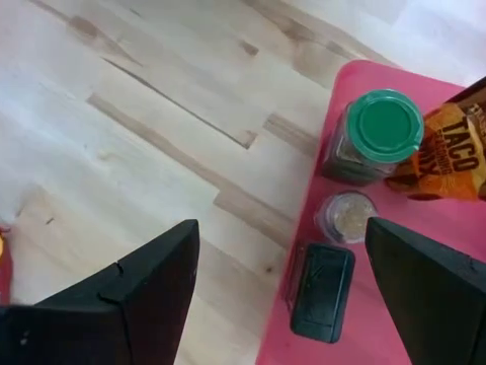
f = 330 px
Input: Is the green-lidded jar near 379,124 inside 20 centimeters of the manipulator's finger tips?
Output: Yes.
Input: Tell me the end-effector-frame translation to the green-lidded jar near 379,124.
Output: 5.7 centimeters to the right, 2.0 centimeters up, 9.1 centimeters forward.
